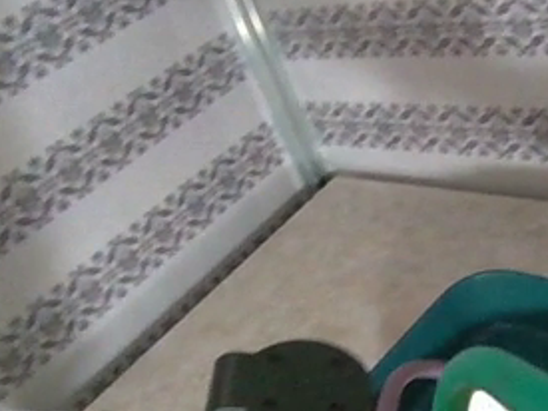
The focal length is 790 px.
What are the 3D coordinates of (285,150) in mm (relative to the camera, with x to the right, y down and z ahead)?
(20, -77, 1159)

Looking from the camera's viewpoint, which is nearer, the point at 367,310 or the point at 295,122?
the point at 367,310

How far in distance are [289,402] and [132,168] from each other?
71.0cm

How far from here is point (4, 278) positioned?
90.6cm

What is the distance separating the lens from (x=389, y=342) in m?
0.784

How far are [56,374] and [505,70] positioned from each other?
2.035 ft

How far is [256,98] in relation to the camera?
3.656 feet

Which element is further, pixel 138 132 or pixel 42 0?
pixel 138 132

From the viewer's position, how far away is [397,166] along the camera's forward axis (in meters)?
1.061

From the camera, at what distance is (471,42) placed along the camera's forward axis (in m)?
0.860

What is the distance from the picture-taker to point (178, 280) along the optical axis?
1060 millimetres

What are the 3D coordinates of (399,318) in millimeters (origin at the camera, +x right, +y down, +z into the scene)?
(131, 118, 810)

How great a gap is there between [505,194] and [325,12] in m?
0.313

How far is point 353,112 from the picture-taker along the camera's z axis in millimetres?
1059

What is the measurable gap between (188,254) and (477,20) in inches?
18.81

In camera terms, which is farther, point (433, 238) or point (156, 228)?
point (156, 228)

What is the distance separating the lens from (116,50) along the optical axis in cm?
97.0

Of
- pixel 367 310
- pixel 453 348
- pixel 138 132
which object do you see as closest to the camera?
pixel 453 348

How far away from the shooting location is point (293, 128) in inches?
44.95

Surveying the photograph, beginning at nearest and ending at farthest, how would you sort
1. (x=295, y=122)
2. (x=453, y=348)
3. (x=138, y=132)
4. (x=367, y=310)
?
(x=453, y=348) < (x=367, y=310) < (x=138, y=132) < (x=295, y=122)

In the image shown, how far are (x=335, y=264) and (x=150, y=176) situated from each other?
256 millimetres

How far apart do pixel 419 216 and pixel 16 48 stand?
47.9 cm

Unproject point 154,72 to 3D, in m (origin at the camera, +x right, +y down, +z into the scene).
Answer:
(-0.139, -0.158, 1.007)
